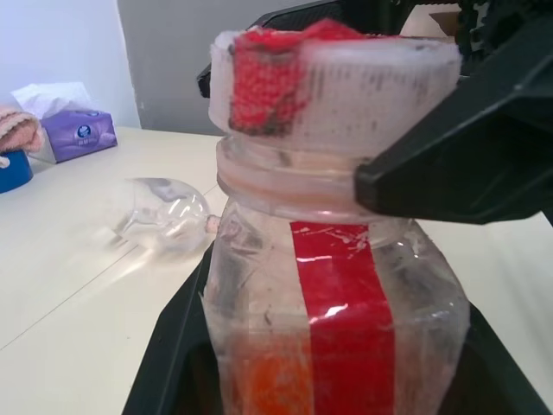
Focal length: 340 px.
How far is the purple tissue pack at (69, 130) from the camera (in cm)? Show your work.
True size ~ 8.4 cm
Edge pixels: (64, 111), (77, 156)
Apparent size = sqrt((77 - 64)**2 + (156 - 111)**2) = 47 px
Depth = focal length * true size / apparent size = 340 * 8.4 / 47 = 60.8 cm
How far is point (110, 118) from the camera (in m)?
0.651
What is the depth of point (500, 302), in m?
0.250
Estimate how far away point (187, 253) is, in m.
0.321
